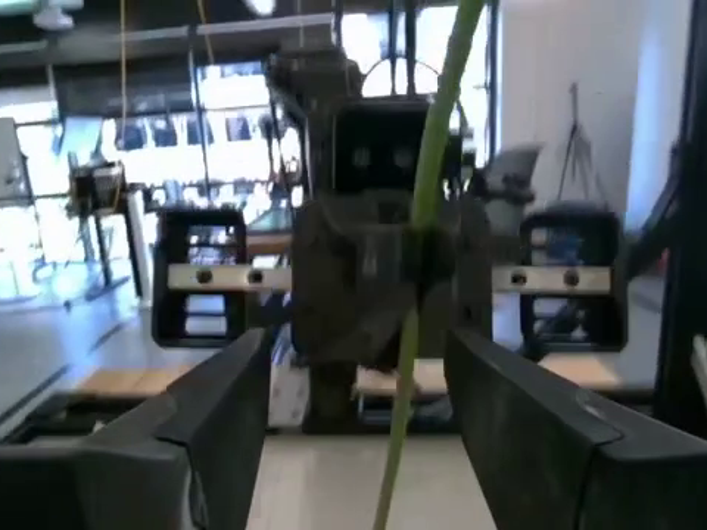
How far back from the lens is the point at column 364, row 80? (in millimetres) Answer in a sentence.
From the viewpoint of this photo, the point at column 364, row 80 is 388 mm away.
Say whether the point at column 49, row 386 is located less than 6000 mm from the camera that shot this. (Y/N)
Y
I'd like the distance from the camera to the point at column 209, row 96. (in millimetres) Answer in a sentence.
In this image, the depth of the point at column 209, row 96 is roughly 3896 mm.
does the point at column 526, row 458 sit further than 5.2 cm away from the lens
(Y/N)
Y
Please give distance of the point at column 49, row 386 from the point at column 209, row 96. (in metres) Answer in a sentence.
distance from the point at column 49, row 386 to the point at column 209, row 96 is roughly 2.568 m
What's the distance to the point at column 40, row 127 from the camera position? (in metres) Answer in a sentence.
The estimated depth of the point at column 40, row 127 from the camera is 3.853 m.
